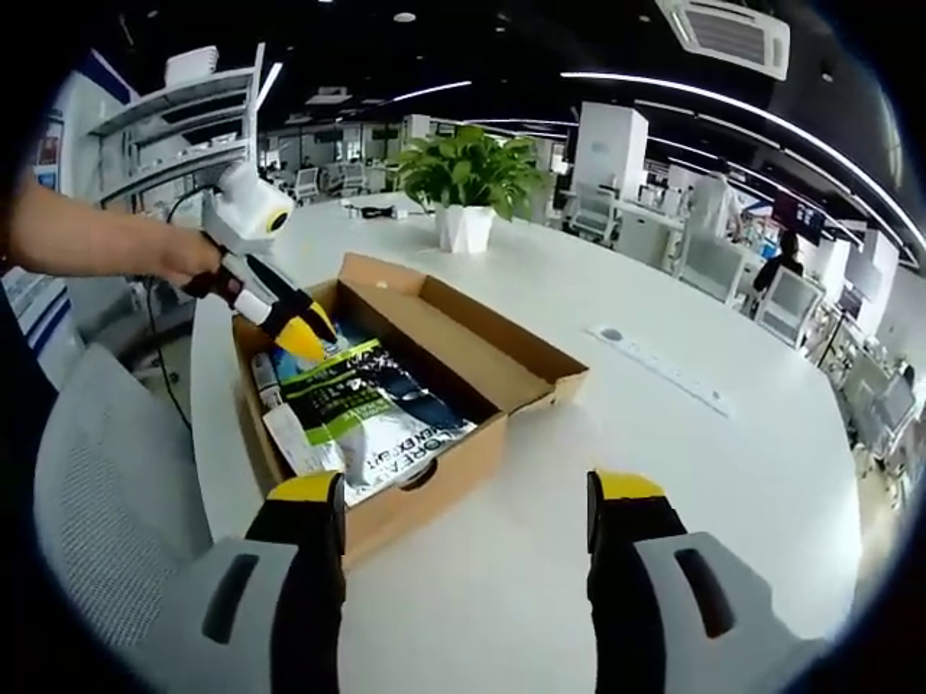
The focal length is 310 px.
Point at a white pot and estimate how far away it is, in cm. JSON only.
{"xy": [465, 227], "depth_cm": 71.1}
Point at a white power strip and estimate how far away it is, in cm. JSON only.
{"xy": [605, 333], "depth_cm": 48.3}
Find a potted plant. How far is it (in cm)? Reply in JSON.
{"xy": [473, 180], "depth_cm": 62.6}
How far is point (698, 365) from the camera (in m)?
0.42
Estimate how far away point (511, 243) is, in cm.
86.8
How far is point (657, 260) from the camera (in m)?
2.75
